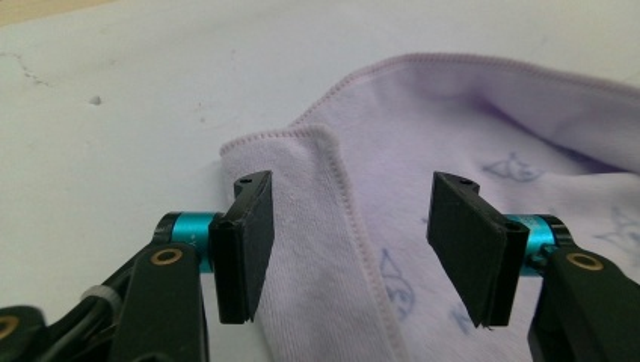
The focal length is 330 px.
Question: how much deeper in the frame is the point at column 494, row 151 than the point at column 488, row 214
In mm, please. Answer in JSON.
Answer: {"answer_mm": 102}

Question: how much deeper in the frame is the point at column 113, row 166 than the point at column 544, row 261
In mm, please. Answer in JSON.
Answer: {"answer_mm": 83}

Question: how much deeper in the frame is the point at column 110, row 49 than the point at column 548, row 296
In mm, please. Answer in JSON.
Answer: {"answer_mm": 137}

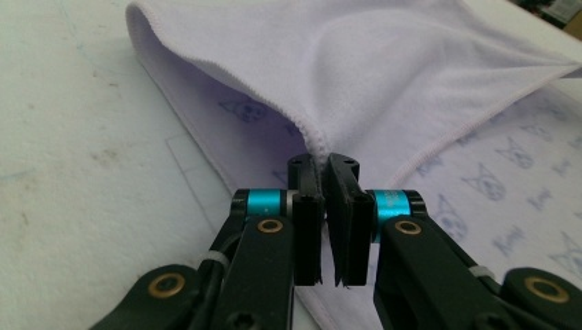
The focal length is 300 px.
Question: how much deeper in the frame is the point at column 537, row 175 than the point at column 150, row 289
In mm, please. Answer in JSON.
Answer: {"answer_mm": 162}

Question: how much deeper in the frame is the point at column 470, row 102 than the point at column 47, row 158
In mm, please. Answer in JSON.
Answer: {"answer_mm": 95}

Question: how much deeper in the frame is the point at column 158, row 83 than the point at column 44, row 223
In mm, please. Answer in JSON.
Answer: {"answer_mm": 60}

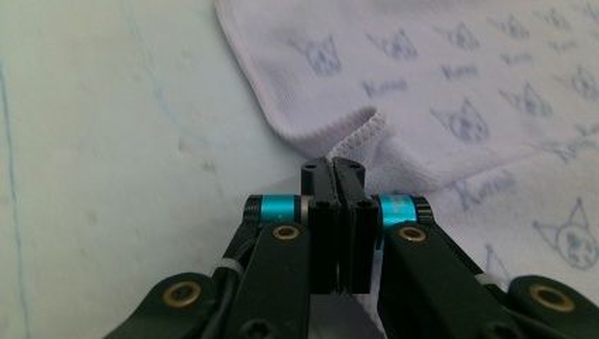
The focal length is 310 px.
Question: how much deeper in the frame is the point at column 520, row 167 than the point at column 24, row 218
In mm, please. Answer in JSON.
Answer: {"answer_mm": 46}

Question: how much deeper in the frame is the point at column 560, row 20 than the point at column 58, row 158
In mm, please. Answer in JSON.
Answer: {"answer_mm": 140}

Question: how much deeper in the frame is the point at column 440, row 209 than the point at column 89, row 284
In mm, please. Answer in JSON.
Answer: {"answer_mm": 20}

